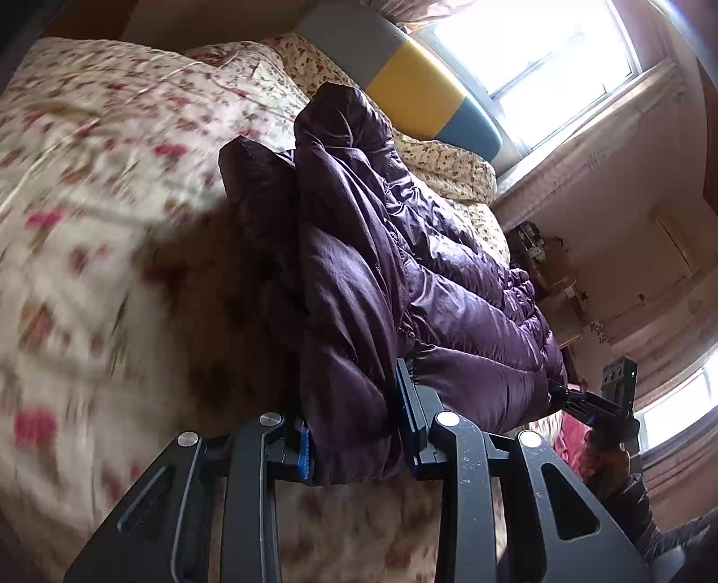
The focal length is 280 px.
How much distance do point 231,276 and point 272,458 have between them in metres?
0.124

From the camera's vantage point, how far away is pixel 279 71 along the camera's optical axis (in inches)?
21.71

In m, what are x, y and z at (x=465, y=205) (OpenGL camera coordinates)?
(0.531, 0.476, -1.265)

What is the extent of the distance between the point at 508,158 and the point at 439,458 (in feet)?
6.363

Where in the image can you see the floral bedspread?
[90,189]

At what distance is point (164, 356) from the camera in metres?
0.111

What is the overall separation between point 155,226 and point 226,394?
0.114 meters

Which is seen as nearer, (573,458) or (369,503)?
(369,503)

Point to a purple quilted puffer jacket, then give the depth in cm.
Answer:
(359, 251), 12.8 cm

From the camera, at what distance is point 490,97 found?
1188 mm

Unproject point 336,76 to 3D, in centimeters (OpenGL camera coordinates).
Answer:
(-8.1, 81.2, -76.4)

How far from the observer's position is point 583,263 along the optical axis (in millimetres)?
2185

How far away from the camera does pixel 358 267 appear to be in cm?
12.1

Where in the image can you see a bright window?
(552, 58)

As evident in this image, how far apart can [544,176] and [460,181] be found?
2.336ft

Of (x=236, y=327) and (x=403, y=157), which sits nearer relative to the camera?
(x=236, y=327)

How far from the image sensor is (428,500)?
16.2 cm

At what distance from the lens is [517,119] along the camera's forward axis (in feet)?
4.191

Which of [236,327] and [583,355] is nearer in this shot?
[236,327]

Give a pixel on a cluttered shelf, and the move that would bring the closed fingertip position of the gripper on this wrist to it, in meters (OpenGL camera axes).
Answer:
[539, 251], offset (1.449, 0.427, -1.744)

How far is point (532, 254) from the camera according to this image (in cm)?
184.5
